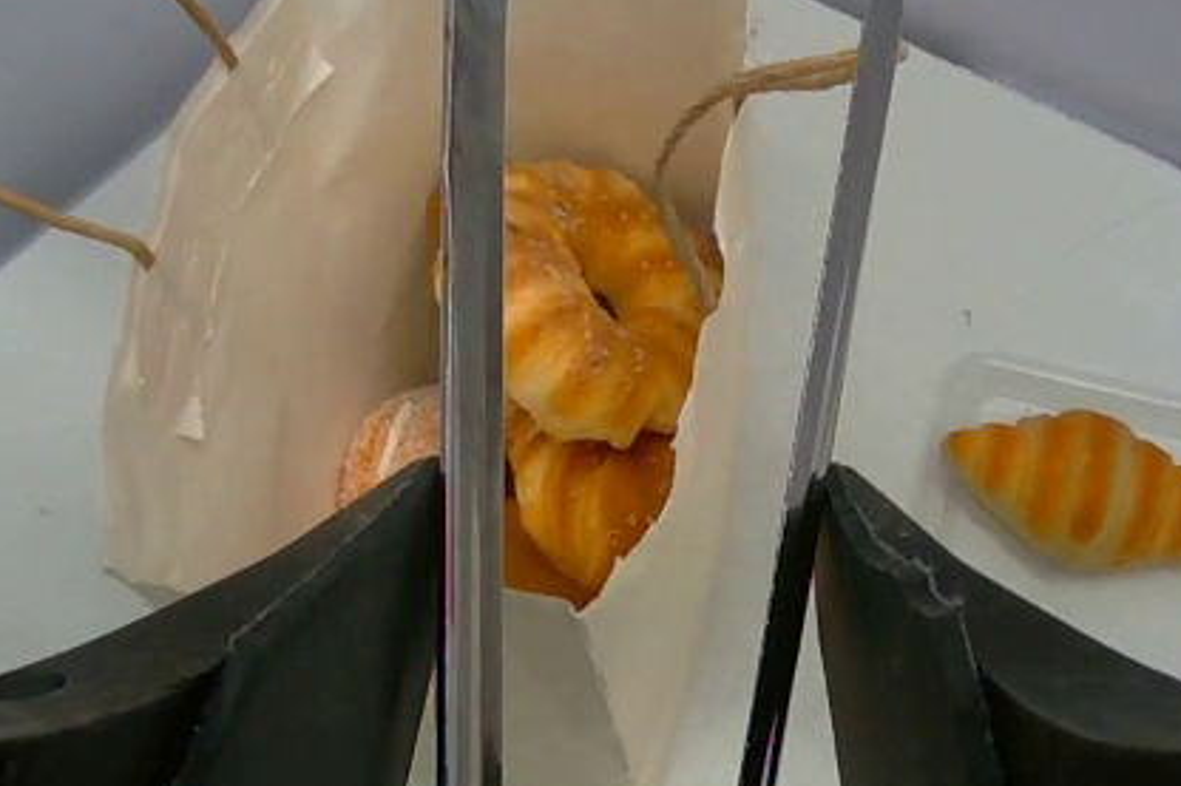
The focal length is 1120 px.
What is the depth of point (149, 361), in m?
0.310
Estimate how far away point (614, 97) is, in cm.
46.9
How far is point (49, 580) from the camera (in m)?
0.586
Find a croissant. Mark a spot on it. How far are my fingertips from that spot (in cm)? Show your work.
Where the fingertips would meet: at (629, 492), depth ≈ 14.9 cm
Croissant: at (1094, 495), depth ≈ 52.8 cm
Ahead = object depth − fingertip depth = 52.8 − 14.9 = 37.9 cm
Right of the fingertips ≈ 20.5 cm
Down from the fingertips ≈ 4.4 cm
Straight-line distance = √(ahead² + right² + down²) = √(37.9² + 20.5² + 4.4²) = 43.3 cm
